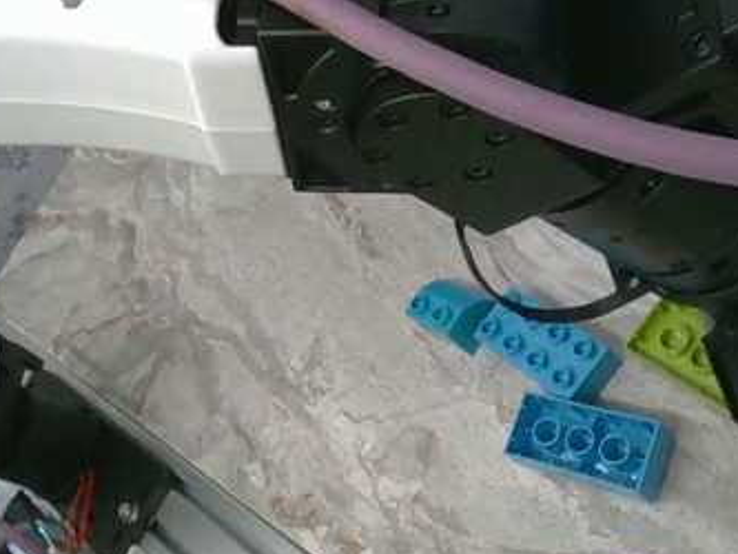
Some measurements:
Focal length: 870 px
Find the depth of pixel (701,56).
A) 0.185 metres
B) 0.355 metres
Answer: A
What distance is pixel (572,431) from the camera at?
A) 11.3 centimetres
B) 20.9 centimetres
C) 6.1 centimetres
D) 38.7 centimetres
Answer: D
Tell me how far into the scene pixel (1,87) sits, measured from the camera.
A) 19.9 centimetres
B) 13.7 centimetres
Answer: A
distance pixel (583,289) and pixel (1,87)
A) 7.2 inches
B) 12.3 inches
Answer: B
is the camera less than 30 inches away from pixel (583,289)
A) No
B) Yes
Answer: B
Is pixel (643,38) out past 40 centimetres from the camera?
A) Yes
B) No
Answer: B
